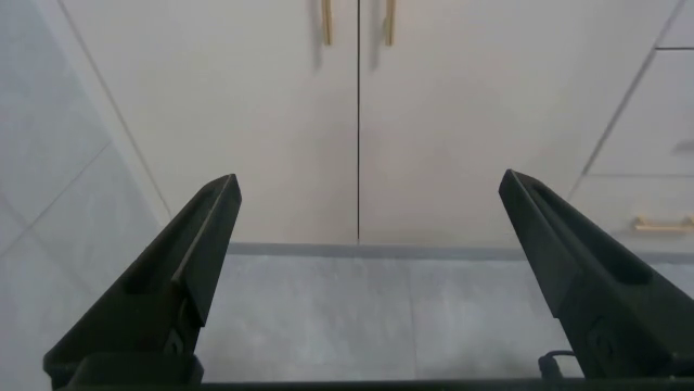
Input: how far away is the surface at (511, 354) from the camera in this shot
[millimeters] Reply in plain English.
Output: About 765 mm.
Input: how far away is the surface at (113, 224) from the camera in this shot
[millimeters] Reply in plain English.
Output: About 629 mm.
Input: how far away is the surface at (495, 322) from the camera in this shot
[millimeters] Reply in plain English.
Output: About 816 mm.
